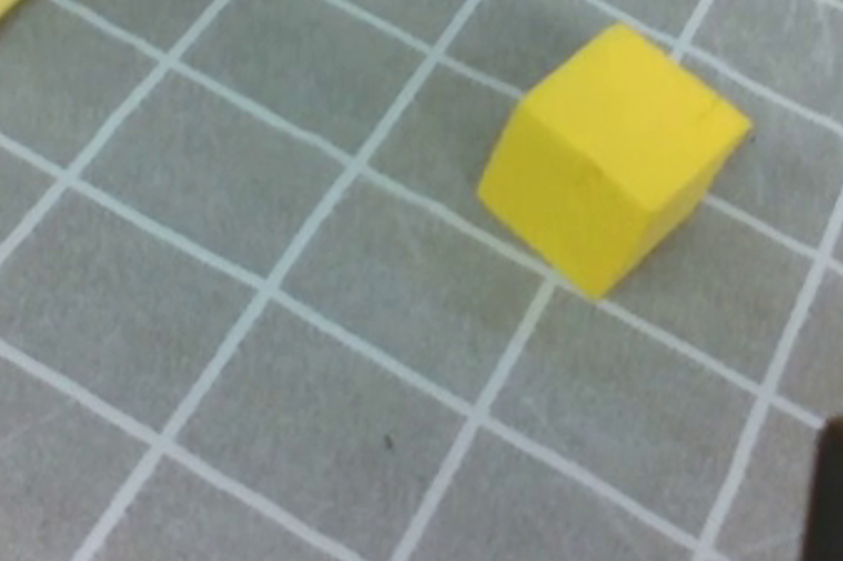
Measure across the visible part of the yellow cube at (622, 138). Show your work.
Physical size ≈ 4.8 cm
Edge pixels: (530, 243), (682, 70)
Apparent size = √((682 - 530)² + (243 - 70)²) = 230 px
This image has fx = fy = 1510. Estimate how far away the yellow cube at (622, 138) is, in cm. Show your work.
Distance = focal length · physical size / apparent size = 1510 · 4.8 / 230 = 31.5 cm
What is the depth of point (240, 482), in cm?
28.2
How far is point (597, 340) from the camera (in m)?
0.31
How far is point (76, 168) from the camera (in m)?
0.32
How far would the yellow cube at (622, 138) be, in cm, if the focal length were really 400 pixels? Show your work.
Distance = focal length · physical size / apparent size = 400 · 4.8 / 230 = 8.3 cm
